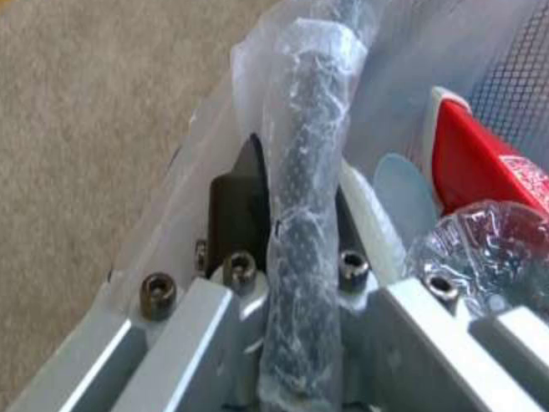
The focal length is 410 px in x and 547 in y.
- Distance from camera to point [88, 91] minus distance to point [468, 246]: what is it, in cm?
- by 31.2 cm
- Distance from camera to point [453, 178] minus distance to point [227, 310]: what is it, in cm?
- by 8.5 cm
- Distance from camera to point [309, 114] minus distance to point [79, 394]: what is it, in cm?
- by 3.5 cm
- How far is point [542, 394] from where the picture was taken, in cm?
- I'd say 7.5 cm.
- How far do you reckon point [542, 394] is from point [309, 114], in cm?
- Approximately 6.1 cm.
- Distance between point [79, 394] and point [453, 178] please
In cm, please.
- That's roughly 14.7 cm.
